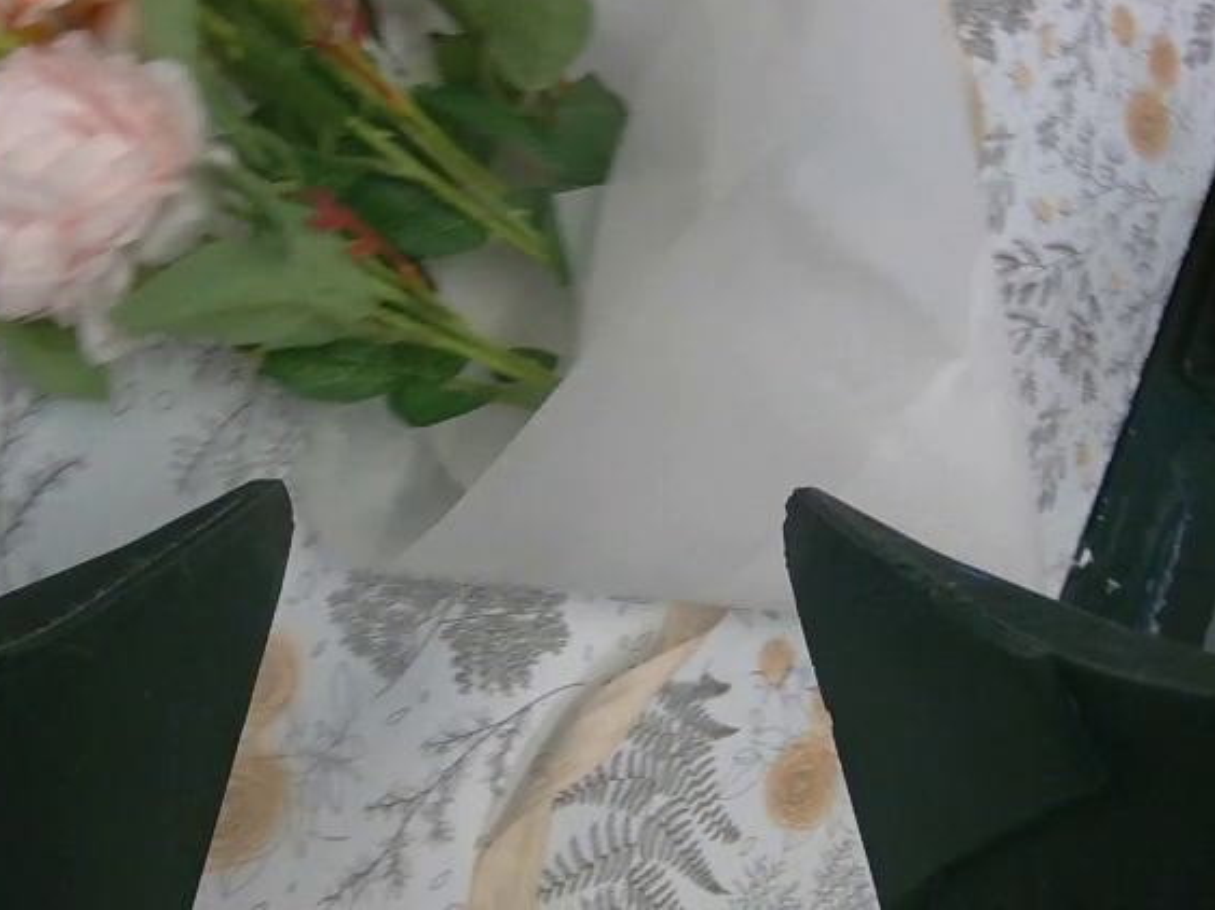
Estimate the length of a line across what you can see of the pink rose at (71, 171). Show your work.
Actual size ≈ 6.6 cm
Edges: (9, 319), (121, 55)
Size in the image = √((121 − 9)² + (319 − 55)²) = 287 px
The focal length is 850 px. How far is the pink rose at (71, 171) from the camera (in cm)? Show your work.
Distance from the camera = focal length × actual size ÷ size in the image = 850 × 6.6 ÷ 287 = 19.5 cm
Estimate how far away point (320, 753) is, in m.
0.280
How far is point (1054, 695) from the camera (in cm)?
7.1
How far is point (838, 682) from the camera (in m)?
0.122
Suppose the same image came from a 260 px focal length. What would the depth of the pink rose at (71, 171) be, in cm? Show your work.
Distance from the camera = focal length × actual size ÷ size in the image = 260 × 6.6 ÷ 287 = 6.0 cm
